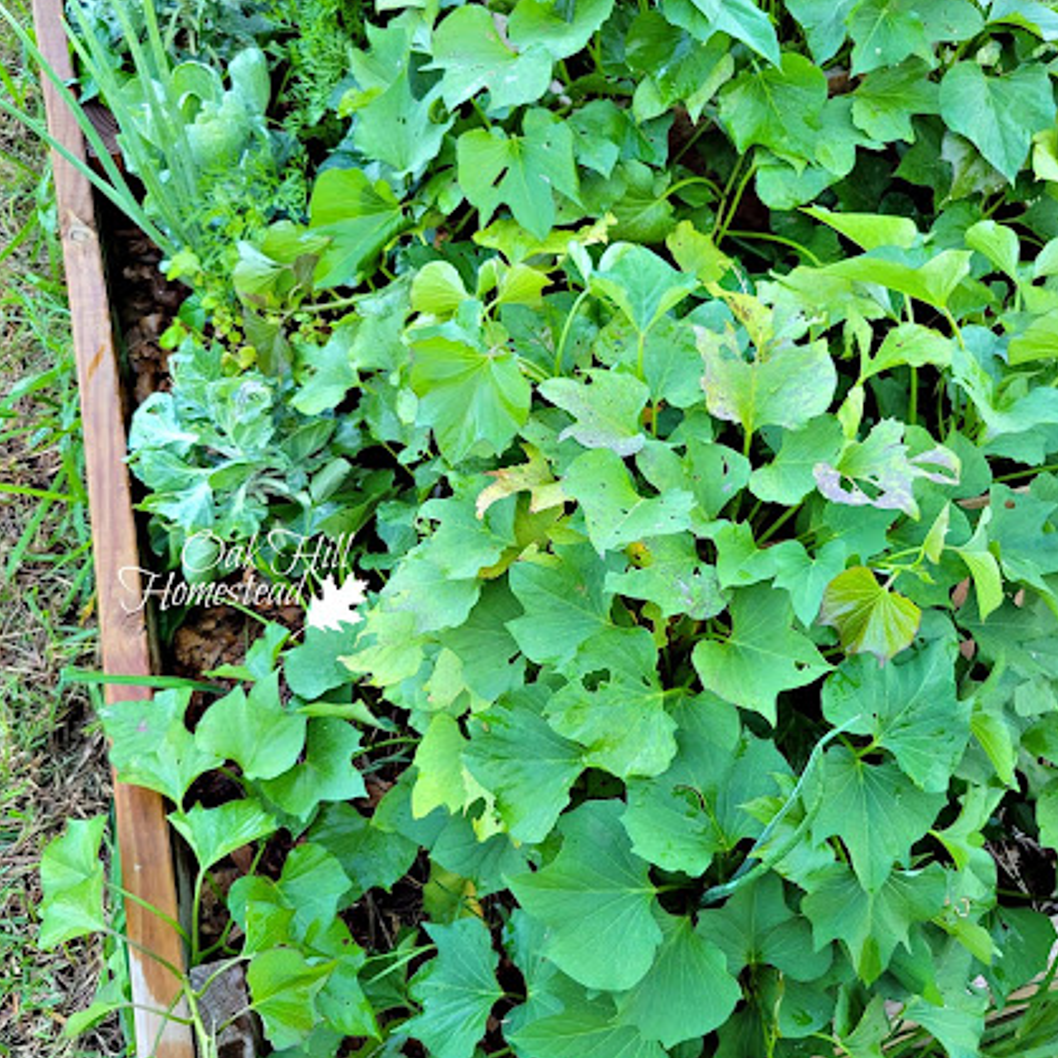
### How far away from the viewer does the spot at (403, 907) sit? I need it in metres. Answer in JSON.
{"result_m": 1.39}

### Given the green leaf at (593, 902) and the leafy green plant at (246, 464), return the one closer to the camera. Answer in JSON.
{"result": "green leaf"}

### The spot at (320, 753) or the spot at (634, 682), which one's closer? Answer in JSON.
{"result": "spot at (634, 682)"}

### Please estimate how far the spot at (320, 753) lies from the green leaf at (593, 902). I need it in metres. Answer in JSON.
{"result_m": 0.30}

### the depth at the spot at (684, 732)? I need it in metres. Answer in JSON.
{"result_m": 1.10}

### The spot at (403, 907) is how far from the leafy green plant at (246, 464)? I need it in metres. Answer in JSON.
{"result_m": 0.36}

